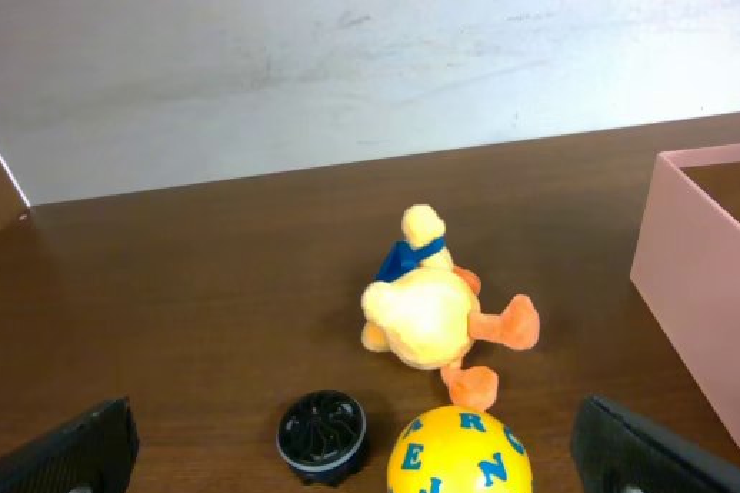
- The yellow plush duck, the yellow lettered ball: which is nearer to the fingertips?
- the yellow lettered ball
